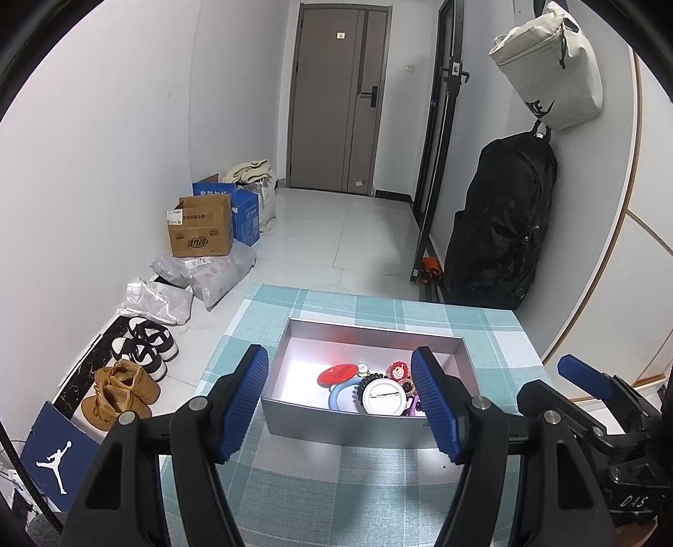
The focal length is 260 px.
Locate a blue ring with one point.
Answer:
(333,399)

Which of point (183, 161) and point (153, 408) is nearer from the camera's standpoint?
point (153, 408)

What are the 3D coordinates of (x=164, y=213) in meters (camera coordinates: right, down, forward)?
(-0.747, -0.271, 0.953)

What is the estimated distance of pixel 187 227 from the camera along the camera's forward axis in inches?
36.86

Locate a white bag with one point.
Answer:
[552,66]

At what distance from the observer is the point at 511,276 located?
0.473 m

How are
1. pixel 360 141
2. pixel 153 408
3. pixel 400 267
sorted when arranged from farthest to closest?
pixel 360 141
pixel 400 267
pixel 153 408

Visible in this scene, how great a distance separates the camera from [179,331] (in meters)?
0.817

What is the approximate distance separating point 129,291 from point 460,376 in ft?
3.383

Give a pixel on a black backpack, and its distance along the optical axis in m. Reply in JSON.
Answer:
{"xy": [506, 225], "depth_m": 0.441}

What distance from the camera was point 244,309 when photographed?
344 mm

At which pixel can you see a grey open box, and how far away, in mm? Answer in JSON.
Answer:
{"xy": [339, 430], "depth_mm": 180}

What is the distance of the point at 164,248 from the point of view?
3.271ft

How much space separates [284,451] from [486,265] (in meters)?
0.521

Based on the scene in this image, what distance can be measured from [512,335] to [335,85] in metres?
2.415

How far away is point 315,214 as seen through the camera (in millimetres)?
1912

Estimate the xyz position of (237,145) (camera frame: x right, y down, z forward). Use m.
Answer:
(-0.649, -0.848, 1.503)

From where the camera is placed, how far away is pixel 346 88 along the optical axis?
1.939 meters

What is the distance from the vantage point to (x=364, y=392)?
221mm

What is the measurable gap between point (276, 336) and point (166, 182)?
101.2 cm

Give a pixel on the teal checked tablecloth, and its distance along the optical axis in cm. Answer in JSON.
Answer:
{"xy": [339, 499], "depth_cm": 15.3}

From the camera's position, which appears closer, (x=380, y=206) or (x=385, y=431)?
(x=385, y=431)

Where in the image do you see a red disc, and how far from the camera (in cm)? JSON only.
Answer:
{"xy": [337, 373], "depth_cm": 24.6}
